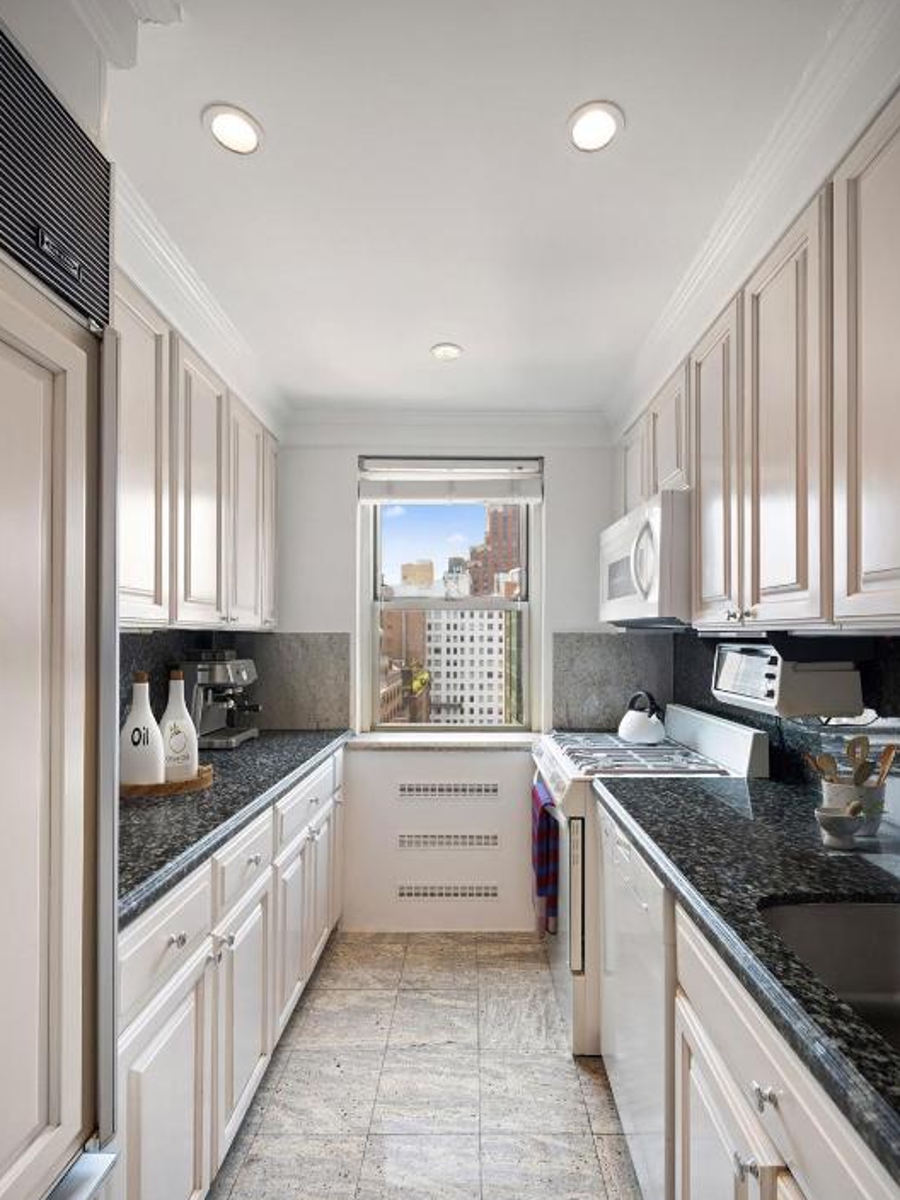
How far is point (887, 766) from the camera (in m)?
1.499
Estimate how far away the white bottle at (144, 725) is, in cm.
190.7
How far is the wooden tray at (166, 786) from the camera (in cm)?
195.4
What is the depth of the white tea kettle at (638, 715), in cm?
302.9
